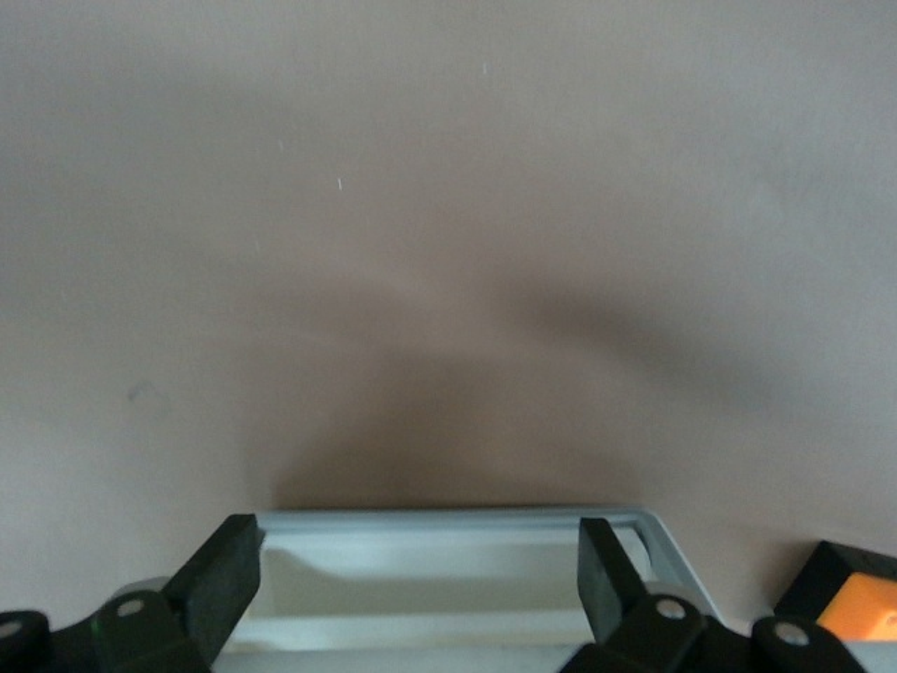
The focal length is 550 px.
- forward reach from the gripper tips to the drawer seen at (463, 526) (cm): 19.3
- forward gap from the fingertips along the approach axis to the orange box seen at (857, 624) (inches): 7.5
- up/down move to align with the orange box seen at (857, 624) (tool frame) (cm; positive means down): +14.7
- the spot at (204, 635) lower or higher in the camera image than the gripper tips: lower
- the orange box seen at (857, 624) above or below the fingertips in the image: below
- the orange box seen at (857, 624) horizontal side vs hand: right
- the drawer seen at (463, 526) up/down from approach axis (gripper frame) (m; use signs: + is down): +0.078
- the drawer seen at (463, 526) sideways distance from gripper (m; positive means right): +0.017
